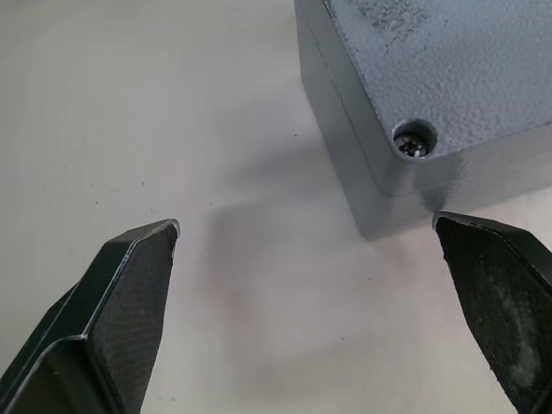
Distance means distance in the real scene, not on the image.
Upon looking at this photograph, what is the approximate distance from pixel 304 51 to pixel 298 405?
109 mm

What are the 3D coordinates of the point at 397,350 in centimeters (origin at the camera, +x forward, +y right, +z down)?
(10.7, 3.6, 4.3)

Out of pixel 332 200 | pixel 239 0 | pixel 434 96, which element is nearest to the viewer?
pixel 434 96

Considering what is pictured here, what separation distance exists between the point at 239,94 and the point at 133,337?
0.103 meters

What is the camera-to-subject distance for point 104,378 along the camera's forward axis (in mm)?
62

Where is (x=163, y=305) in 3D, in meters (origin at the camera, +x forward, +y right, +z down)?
(0.088, -0.027, 0.024)

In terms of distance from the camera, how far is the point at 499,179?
91mm

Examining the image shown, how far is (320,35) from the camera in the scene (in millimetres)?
90

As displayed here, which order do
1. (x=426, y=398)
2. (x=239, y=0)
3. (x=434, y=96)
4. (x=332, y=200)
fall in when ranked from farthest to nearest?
(x=239, y=0) > (x=332, y=200) > (x=426, y=398) > (x=434, y=96)

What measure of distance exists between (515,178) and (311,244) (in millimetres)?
62

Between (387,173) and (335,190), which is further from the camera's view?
(335,190)

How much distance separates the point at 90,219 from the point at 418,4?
0.411 feet

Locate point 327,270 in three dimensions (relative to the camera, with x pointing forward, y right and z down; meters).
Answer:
(0.119, 0.017, 0.021)

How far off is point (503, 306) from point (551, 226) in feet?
0.204

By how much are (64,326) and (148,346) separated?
0.073 ft

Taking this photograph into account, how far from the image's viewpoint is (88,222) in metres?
0.134

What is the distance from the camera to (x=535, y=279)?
0.207 feet

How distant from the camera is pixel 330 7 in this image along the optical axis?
0.080 m

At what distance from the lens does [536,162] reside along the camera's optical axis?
8.8 centimetres

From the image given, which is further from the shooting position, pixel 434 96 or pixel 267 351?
pixel 267 351

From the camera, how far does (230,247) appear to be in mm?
125

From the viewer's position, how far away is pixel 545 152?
84mm
